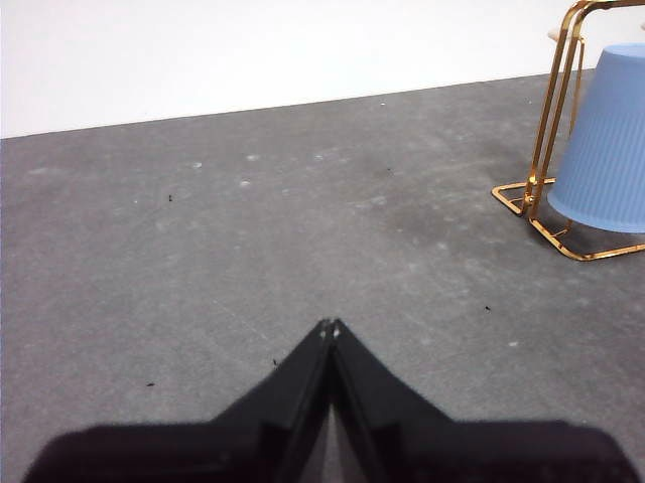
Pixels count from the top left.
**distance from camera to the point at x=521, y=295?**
31.8 centimetres

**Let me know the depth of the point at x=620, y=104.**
27.8 centimetres

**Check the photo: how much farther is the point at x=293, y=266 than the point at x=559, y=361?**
8.8 centimetres

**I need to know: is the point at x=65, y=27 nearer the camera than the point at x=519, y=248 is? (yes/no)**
No

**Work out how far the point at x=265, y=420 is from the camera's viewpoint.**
7.9 centimetres

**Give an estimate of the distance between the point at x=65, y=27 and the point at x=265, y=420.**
67.2 centimetres

